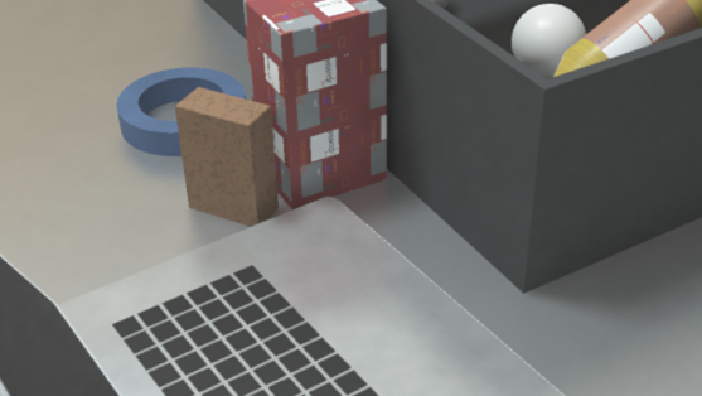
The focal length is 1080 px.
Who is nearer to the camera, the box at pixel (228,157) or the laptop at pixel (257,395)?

The closer one is the laptop.

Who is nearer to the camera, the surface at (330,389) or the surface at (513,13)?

The closer one is the surface at (330,389).

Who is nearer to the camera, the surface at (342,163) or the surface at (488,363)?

The closer one is the surface at (488,363).

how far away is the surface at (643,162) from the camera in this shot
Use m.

Its depth is about 0.773m.

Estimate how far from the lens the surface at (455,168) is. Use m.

Its depth is about 0.811m.

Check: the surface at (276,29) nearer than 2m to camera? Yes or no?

Yes

